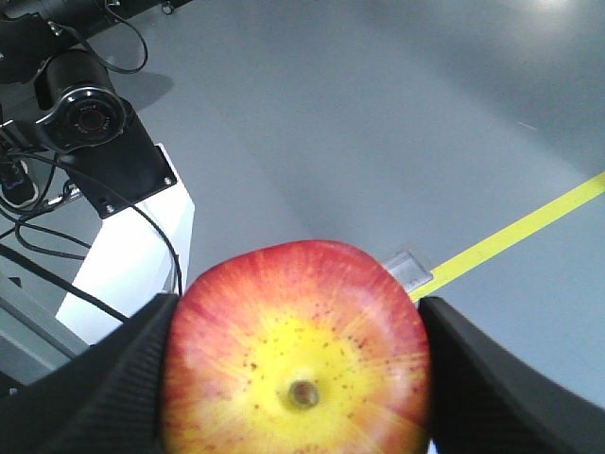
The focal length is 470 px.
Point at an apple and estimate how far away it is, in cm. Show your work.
Pixel: (297, 347)
Edges: (166, 347), (427, 347)
Size in pixels = 427 - 166 = 261 px
Real size: about 5.7 cm
Distance = focal length * real size / size in pixels = 470 * 5.7 / 261 = 10.3 cm
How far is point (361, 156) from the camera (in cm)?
159.0
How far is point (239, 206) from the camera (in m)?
1.50
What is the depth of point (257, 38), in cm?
222.8
